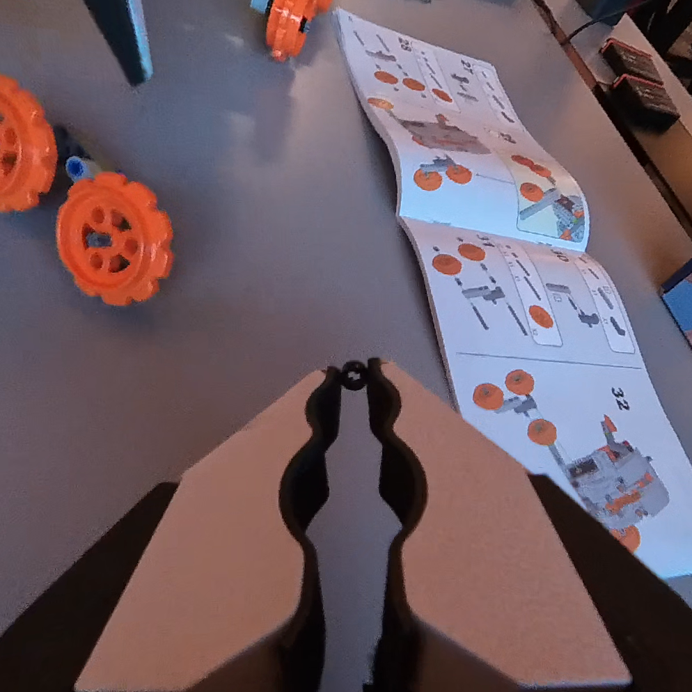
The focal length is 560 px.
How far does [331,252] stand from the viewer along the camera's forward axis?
0.254 metres

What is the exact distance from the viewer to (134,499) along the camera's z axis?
15.7 cm

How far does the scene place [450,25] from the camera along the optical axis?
45.8 centimetres

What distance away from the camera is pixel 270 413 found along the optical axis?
0.114 meters

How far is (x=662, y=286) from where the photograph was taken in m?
0.339

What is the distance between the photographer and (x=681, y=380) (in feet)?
0.978

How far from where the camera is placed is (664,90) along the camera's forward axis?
0.536m
